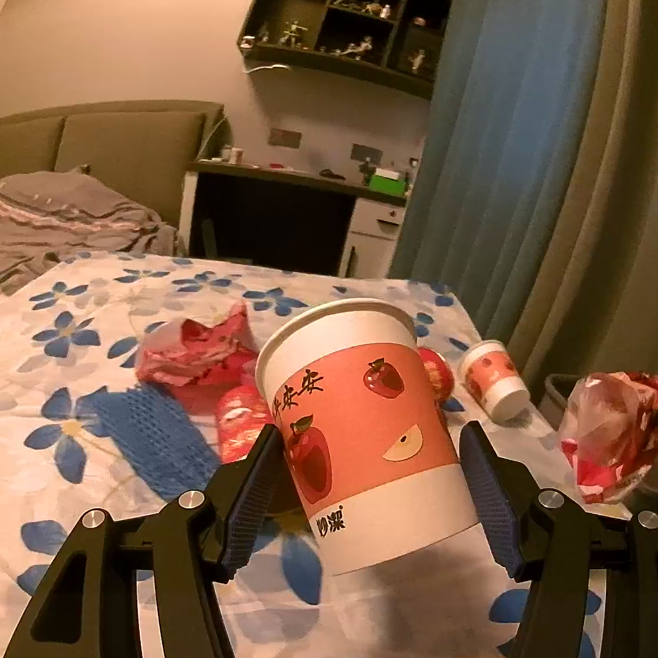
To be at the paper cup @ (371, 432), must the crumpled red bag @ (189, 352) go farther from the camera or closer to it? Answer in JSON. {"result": "closer"}
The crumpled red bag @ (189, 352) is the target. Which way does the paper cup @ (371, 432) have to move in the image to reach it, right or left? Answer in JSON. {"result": "left"}
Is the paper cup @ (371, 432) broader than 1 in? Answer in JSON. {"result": true}
